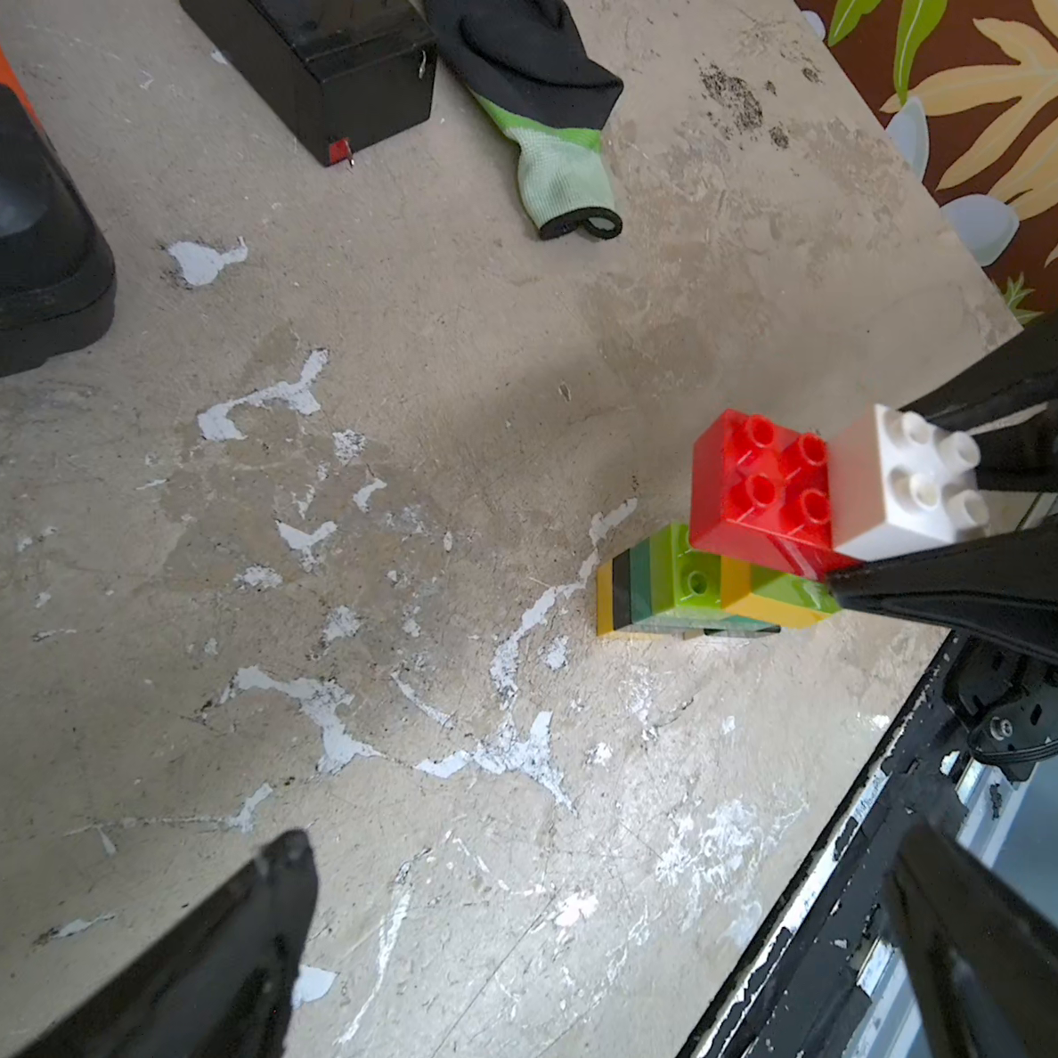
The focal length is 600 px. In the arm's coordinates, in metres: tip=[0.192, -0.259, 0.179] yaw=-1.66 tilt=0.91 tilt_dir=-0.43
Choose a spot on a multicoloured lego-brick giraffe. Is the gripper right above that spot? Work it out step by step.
Multicoloured lego-brick giraffe: at (759, 491)
Where the gripper would land: (448, 808)
Gap right in the picture ≈ 0.046 m
Gap up in the picture ≈ 0.075 m
Picture right, in the arm's axes = (cos(yaw), sin(yaw)) = (cos(-1.66), sin(-1.66)) = (-0.089, -0.996)
Picture up, in the arm's axes = (-sin(yaw), cos(yaw)) = (0.996, -0.089)
Move = gap right · picture right + gap up · picture up = 0.046 · (-0.089, -0.996) + 0.075 · (0.996, -0.089) = (0.071, -0.052) m
New position = tip + move = (0.192, -0.259) + (0.071, -0.052) = (0.263, -0.311) m
Distance to move = √(0.071² + (-0.052)²) = 0.088 m
Lined up (within 0.02 m)? 0.088 ≥ 0.02, so no
